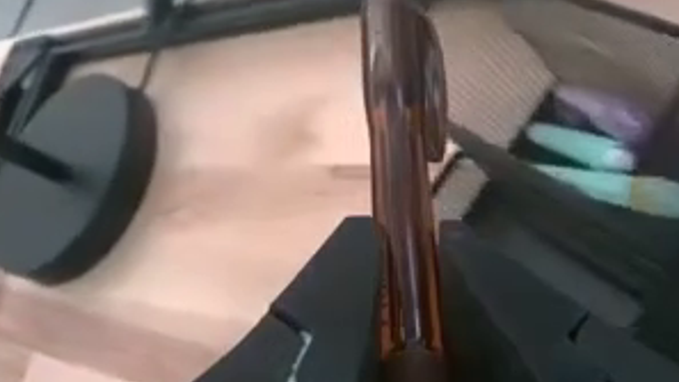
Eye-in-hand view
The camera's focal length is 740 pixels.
Give the 3D distance separating the thin brown pen @ <385, 97> and the spot at <179, 303>.
(A) 3.1 in
(B) 6.4 in
(C) 13.4 in
C
Depth estimate for the thin brown pen @ <385, 97>, please.
(A) 4.4 in
(B) 2.7 in
A
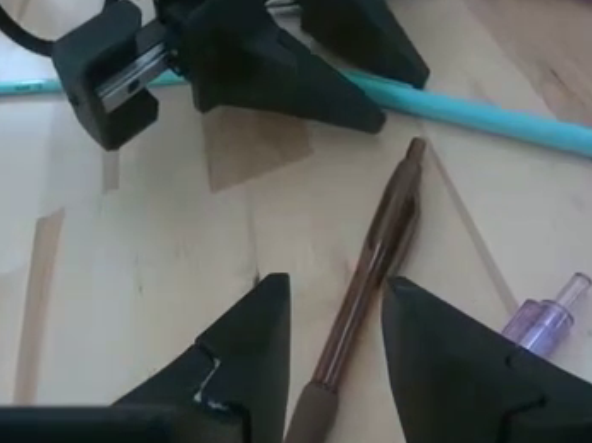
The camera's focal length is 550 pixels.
Give the 3D distance separating the spot at <383, 370> and the dark brown pen @ <384, 224>.
(A) 0.8 in
(B) 0.5 in
(C) 1.9 in
(D) 1.2 in
C
Depth estimate for the spot at <156, 242>, please.
(A) 8.9 in
(B) 4.6 in
(C) 17.4 in
A
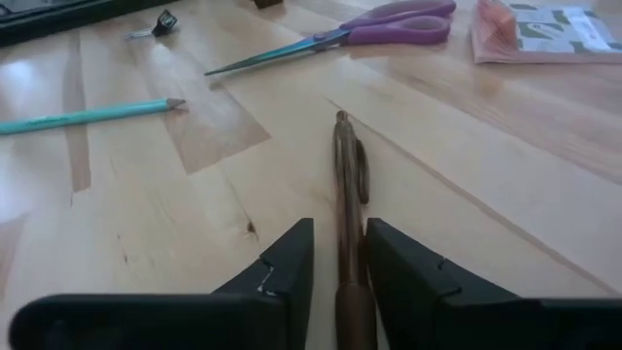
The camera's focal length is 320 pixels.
Give the 3D distance separating the pen @ <346, 175> and the spot at <480, 160>.
(A) 12.9 in
(B) 3.2 in
(C) 6.4 in
(D) 1.6 in
D
Depth estimate for the spot at <189, 99>, please.
(A) 5.2 in
(B) 1.7 in
(C) 0.9 in
(D) 2.9 in
A
